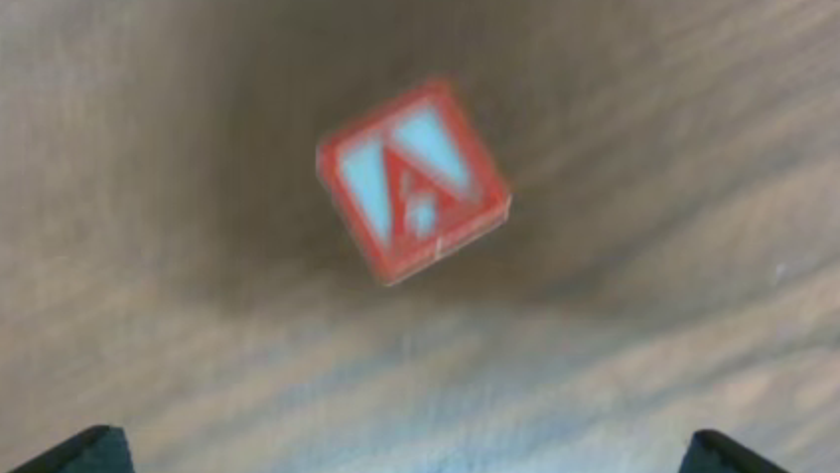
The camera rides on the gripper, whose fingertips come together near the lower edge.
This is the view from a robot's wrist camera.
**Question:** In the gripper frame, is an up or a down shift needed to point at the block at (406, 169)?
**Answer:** Up.

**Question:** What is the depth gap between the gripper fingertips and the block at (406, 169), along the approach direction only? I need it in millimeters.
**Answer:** Roughly 49 mm.

